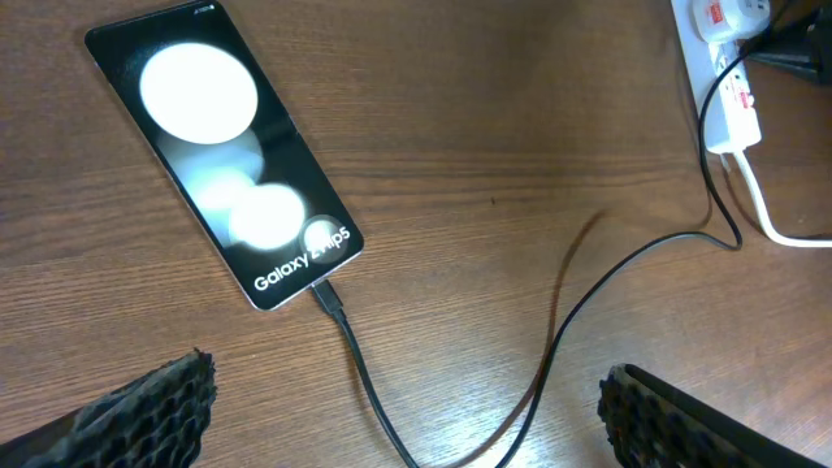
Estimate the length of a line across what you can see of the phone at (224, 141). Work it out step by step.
Real span ≈ 7.1 cm
Edges: (170, 177), (281, 105)
Apparent span = sqrt((281 - 170)^2 + (177 - 105)^2) = 132 px
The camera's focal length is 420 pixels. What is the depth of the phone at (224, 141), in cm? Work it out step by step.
Depth = focal length * real span / apparent span = 420 * 7.1 / 132 = 22.6 cm
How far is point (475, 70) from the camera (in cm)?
31.2
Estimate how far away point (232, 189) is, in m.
0.223
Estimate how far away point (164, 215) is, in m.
0.214
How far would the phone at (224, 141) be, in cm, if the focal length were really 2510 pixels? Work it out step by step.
Depth = focal length * real span / apparent span = 2510 * 7.1 / 132 = 135.0 cm
